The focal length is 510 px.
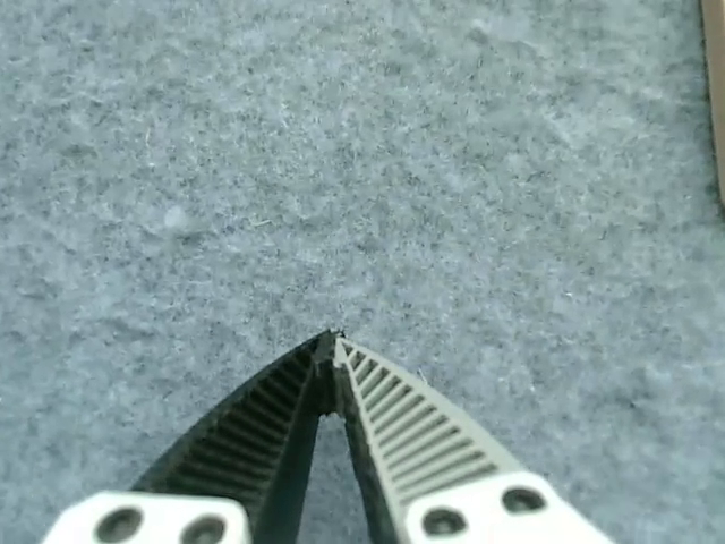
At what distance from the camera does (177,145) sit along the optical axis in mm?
142

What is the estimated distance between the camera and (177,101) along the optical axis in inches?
5.64

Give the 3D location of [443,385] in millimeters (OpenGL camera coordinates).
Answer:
(21, -29, -133)

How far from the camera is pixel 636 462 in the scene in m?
0.128

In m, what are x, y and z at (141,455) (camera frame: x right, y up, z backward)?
(-0.059, -0.049, -0.137)

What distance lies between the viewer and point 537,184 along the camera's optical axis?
0.443ft

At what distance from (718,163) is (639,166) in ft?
0.063

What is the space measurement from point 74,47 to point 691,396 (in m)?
0.192

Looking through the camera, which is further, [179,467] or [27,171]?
[27,171]

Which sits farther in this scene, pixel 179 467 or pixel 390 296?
pixel 390 296

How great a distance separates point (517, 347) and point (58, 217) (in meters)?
0.130

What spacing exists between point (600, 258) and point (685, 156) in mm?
35

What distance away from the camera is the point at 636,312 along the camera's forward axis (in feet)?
0.431

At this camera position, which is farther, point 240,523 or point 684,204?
point 684,204

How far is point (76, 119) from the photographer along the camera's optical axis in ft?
0.477

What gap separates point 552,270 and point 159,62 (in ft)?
0.400

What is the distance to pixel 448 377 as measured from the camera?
5.24 inches

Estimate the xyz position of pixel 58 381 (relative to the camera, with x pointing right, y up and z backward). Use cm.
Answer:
(-8.3, -3.0, -14.0)

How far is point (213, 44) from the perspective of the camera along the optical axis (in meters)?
0.144

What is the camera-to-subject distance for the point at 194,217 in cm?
14.0

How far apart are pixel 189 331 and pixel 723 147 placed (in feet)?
0.482
